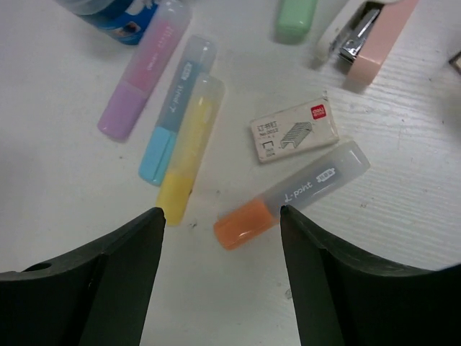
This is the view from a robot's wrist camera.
- i need the depth for the yellow highlighter at (204, 104)
a) 10.3 centimetres
b) 20.8 centimetres
- b) 20.8 centimetres
- Hey, how wide's the small staple box?
a) 1.8 centimetres
b) 3.0 centimetres
c) 5.1 centimetres
- b) 3.0 centimetres
- Actual length of the small staple box, please.
a) 1.4 centimetres
b) 5.3 centimetres
c) 2.8 centimetres
d) 10.2 centimetres
- b) 5.3 centimetres
- What's the depth to the green highlighter at (297, 12)?
a) 18.7 centimetres
b) 12.2 centimetres
- a) 18.7 centimetres
